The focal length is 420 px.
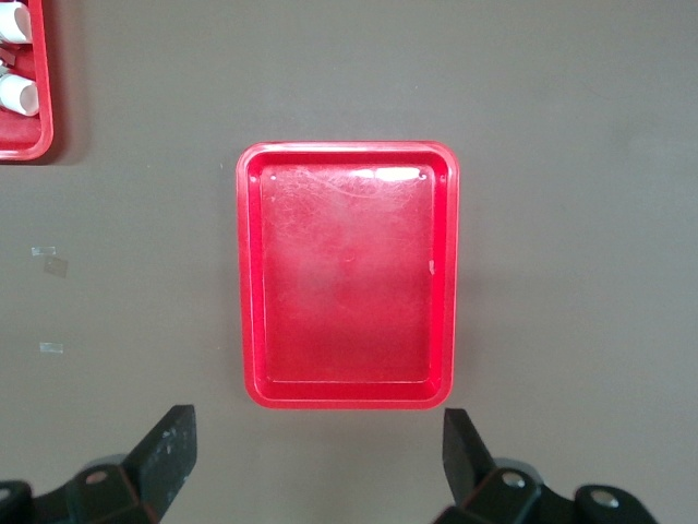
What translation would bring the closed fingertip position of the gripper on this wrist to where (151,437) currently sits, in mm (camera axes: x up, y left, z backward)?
(8, 49, 39)

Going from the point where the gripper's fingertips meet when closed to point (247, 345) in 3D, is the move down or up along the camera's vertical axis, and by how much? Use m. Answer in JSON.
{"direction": "down", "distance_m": 0.045}

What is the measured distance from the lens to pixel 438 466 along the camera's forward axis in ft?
1.924

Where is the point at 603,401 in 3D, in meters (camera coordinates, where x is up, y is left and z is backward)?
(-0.187, -0.342, -0.568)

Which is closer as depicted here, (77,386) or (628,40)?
(628,40)

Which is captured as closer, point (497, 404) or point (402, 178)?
point (402, 178)

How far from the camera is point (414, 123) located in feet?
1.705

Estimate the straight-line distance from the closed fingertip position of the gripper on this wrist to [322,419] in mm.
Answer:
444

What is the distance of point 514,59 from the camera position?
1.663 ft

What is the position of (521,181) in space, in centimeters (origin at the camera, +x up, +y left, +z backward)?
(10.3, -21.3, -52.8)

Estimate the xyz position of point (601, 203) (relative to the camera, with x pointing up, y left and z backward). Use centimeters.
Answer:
(7.6, -31.6, -53.0)

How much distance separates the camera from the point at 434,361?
55.5 cm

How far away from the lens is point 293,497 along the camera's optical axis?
0.597 metres

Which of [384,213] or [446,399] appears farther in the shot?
[446,399]

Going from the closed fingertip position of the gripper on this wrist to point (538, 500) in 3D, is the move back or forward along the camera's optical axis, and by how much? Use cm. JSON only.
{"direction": "back", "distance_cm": 6.5}

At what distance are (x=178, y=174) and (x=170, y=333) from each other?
0.211m

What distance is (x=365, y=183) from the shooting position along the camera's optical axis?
1.740 ft

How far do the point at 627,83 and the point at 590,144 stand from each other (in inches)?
3.24

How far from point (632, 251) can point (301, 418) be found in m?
0.488

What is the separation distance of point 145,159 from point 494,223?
17.71 inches

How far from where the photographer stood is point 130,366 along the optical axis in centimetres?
57.2

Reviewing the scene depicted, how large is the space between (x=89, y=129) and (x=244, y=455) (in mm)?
478

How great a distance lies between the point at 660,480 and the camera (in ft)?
1.914

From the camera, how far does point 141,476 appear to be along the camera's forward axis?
114mm

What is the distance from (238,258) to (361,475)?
1.138 feet
